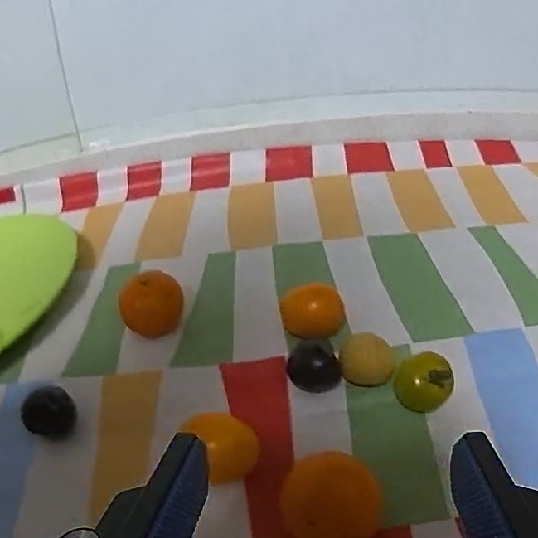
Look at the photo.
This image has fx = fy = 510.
Looking at the small round yellow-green tomato-like fruit at pixel (425,380), how wide is it? Tell me briefly.
=> Maybe 1 in.
distance camera the round lime-green plastic plate at pixel (20,260)
Tell me briefly.
=> About 14 in from the camera.
In the actual world, the round lime-green plastic plate at pixel (20,260) is how far from the small round yellow-green tomato-like fruit at pixel (425,380)? Tell me briefly.
=> I'd say 13 in.
